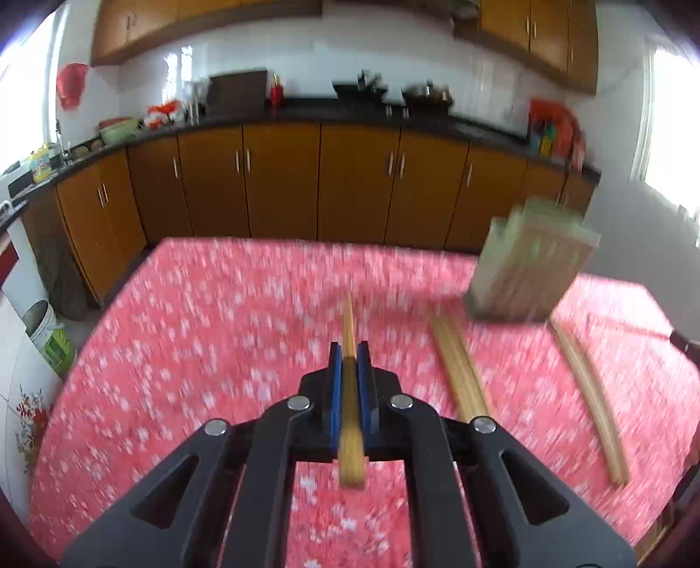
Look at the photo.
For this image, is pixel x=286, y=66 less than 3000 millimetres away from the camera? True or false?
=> true
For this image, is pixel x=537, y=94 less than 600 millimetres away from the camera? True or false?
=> false
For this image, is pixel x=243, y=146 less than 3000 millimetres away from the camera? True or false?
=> true
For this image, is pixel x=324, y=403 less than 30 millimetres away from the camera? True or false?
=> false
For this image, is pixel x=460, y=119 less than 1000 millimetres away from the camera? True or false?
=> false
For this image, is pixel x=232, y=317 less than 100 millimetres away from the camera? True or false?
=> false
